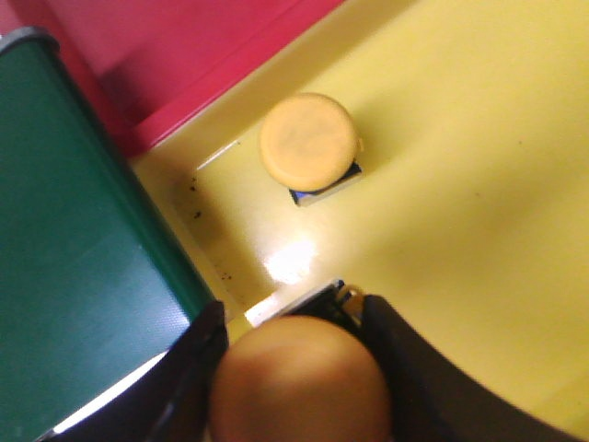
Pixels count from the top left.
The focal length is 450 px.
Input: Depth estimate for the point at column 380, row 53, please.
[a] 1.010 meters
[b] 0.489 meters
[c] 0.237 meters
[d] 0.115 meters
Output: [c]
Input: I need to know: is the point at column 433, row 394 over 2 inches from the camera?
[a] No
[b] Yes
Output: [b]
